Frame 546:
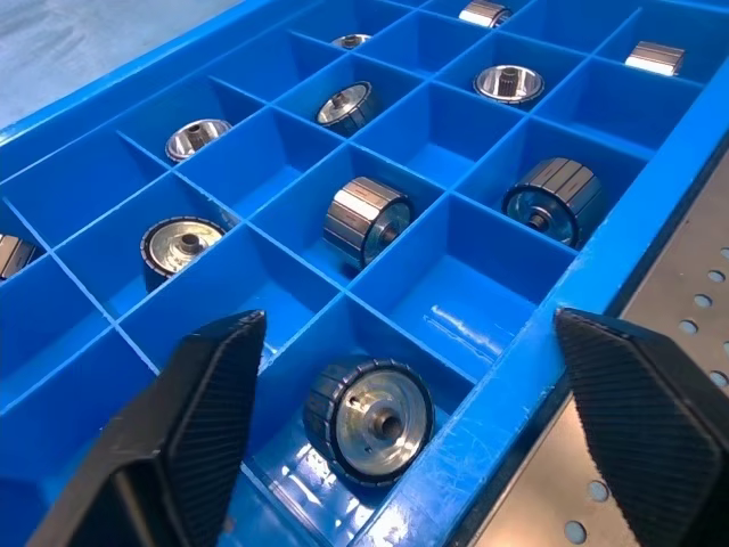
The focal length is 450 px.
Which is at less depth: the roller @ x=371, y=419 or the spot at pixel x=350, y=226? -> roller @ x=371, y=419
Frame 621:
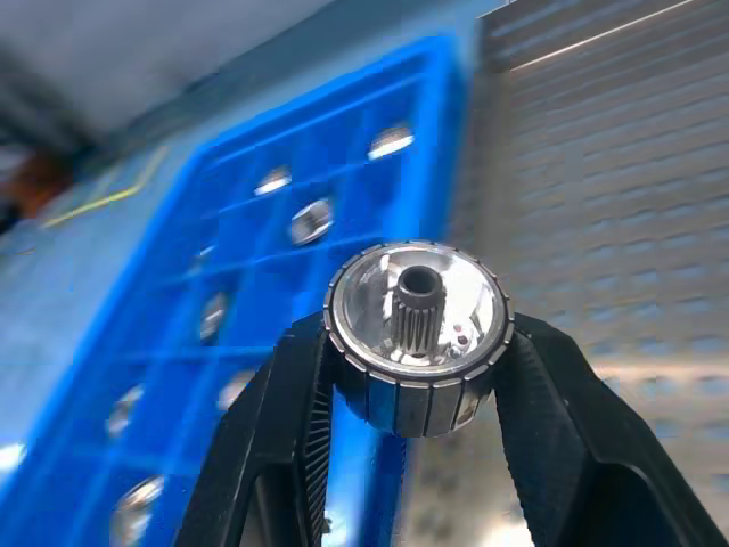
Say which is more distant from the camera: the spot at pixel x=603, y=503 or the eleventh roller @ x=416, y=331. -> eleventh roller @ x=416, y=331
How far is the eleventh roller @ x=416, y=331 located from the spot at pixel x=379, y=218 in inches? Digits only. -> 7.6
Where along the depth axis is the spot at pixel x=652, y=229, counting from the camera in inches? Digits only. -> 7.3
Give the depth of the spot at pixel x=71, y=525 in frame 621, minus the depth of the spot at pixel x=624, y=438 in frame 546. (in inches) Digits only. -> 6.4
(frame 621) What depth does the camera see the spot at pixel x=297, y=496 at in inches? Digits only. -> 2.4
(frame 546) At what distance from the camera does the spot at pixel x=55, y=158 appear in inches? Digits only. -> 7.2
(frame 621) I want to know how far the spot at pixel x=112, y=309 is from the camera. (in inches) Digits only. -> 11.1
